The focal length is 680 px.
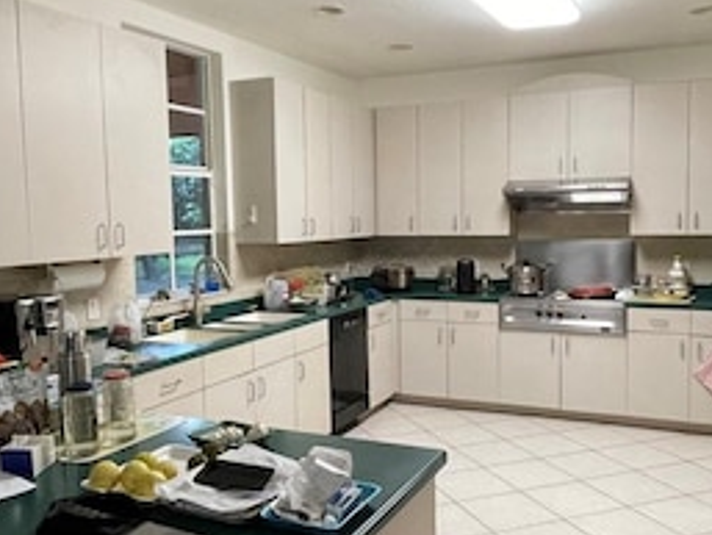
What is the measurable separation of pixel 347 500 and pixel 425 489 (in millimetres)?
357

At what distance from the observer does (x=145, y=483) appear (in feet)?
4.61

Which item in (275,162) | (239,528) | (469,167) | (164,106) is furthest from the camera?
(469,167)

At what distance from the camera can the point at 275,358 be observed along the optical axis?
12.5 ft

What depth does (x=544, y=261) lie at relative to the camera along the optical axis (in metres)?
5.23

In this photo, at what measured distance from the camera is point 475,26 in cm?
416

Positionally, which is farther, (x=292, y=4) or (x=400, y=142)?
(x=400, y=142)

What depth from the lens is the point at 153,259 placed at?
3976 millimetres

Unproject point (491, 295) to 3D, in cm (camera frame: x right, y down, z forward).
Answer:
(104, 21, 513)

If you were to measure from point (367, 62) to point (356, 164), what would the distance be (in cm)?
77

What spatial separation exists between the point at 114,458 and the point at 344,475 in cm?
70

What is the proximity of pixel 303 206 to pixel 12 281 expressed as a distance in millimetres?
1995

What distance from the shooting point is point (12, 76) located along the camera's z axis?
103 inches

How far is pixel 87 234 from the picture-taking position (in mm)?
2951

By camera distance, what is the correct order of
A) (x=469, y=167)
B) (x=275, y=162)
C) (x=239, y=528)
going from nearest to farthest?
(x=239, y=528) < (x=275, y=162) < (x=469, y=167)

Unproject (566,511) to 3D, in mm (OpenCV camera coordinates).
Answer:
(1045, 1208, 3314)

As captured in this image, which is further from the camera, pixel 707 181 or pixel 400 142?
pixel 400 142

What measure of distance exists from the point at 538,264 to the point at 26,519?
14.5ft

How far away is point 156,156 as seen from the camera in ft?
11.0

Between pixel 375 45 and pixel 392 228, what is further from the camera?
pixel 392 228

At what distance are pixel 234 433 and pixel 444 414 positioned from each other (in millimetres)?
3519

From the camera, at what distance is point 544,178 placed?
4961mm

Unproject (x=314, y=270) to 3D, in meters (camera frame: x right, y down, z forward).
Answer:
(-0.30, 0.02, 5.01)
